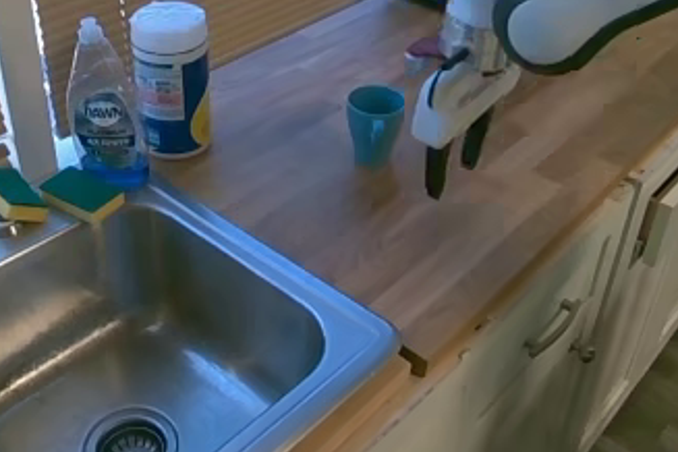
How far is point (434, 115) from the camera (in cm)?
87.7
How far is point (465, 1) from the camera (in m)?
0.871
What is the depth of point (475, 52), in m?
0.882
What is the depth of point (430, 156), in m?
0.953
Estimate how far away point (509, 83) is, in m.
0.991
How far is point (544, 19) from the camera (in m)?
0.736
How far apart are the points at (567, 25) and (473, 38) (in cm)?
15.2
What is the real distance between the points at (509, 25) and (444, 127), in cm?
16.1
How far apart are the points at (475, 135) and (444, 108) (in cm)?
16.9
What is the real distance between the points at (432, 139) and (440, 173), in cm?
8.3
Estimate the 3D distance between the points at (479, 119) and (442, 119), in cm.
15.1
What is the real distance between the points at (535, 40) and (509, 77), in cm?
24.4
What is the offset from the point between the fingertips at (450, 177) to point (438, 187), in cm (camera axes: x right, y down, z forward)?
-2.6, 0.8, -4.4
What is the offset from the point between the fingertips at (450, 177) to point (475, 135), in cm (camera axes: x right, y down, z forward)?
3.1, -5.0, 0.3
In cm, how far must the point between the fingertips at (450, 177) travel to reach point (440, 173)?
6.6
